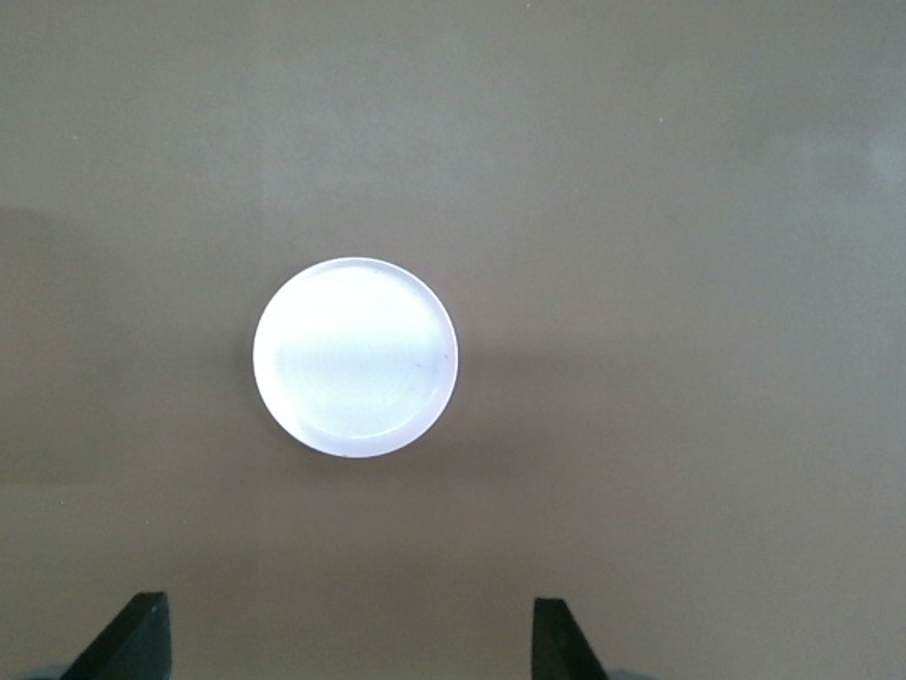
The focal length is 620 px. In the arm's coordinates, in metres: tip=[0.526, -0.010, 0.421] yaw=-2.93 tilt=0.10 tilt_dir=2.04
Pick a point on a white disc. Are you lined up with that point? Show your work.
White disc: pixel (356, 344)
Going straight down, the gripper lands at: (370, 356)
Offset right in the picture ≈ -0.013 m
Offset up in the picture ≈ 0.011 m
Picture right, in the arm's axes = (cos(yaw), sin(yaw)) = (cos(-2.93), sin(-2.93)) = (-0.978, -0.210)
Picture up, in the arm's axes = (-sin(yaw), cos(yaw)) = (0.210, -0.978)
Move = offset right × picture right + offset up × picture up = -0.013 × (-0.978, -0.210) + 0.011 × (0.210, -0.978) = (0.015, -0.008) m
New position = tip + move = (0.526, -0.010) + (0.015, -0.008) = (0.541, -0.018) m
Length of the move = √(0.015² + (-0.008)²) = 0.017 m
Lined up (within 0.02 m)? 0.017 < 0.02, so yes
